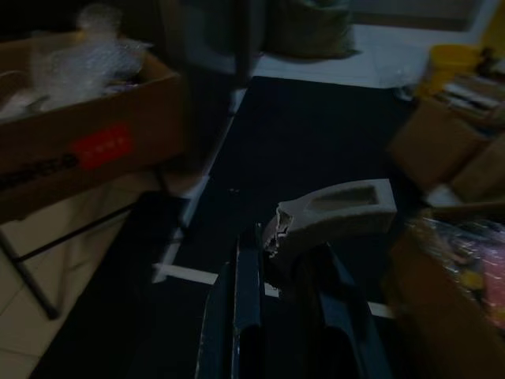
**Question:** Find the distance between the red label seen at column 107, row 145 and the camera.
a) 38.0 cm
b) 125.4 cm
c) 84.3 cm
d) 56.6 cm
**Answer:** d

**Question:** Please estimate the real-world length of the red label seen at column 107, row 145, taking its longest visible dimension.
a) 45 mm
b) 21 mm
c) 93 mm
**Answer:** c

